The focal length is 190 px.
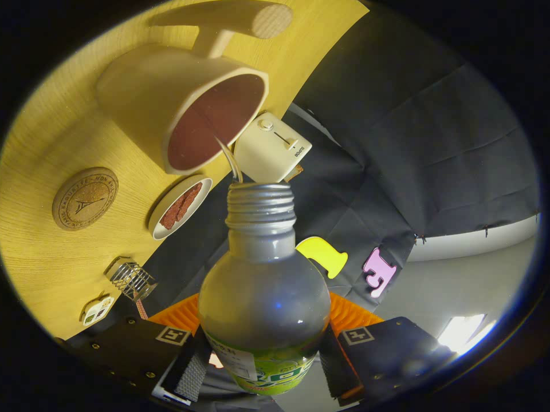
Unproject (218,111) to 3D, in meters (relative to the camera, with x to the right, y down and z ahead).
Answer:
(-0.037, -0.074, 0.109)

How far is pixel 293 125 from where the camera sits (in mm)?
962

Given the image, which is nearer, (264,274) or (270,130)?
(264,274)

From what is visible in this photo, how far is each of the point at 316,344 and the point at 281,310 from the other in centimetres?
4.1

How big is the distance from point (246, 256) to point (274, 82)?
0.41 metres

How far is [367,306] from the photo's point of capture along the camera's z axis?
0.97m

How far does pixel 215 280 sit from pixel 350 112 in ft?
3.42

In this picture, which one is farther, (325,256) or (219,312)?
(325,256)

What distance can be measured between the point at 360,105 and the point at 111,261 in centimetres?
114.8

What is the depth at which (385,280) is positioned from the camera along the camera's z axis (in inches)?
41.45

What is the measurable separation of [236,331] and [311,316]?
3.4 cm

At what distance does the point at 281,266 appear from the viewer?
0.08 m

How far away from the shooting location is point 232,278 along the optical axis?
0.07 metres

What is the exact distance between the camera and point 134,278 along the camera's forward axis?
1.018 feet

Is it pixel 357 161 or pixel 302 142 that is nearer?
pixel 302 142

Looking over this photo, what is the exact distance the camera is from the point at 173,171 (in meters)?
0.08

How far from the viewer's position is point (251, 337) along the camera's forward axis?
61mm

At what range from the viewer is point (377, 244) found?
104.0cm

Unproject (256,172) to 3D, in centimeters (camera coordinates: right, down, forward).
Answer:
(-4.9, -10.6, 51.0)

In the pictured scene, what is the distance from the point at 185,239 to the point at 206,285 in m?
0.66

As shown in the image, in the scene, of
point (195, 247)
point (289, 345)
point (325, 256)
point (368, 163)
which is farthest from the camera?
point (368, 163)

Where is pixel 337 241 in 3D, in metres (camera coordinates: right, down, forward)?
(0.323, 0.205, 0.919)

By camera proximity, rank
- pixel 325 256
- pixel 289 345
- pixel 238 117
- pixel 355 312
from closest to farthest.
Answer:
pixel 289 345 < pixel 355 312 < pixel 238 117 < pixel 325 256
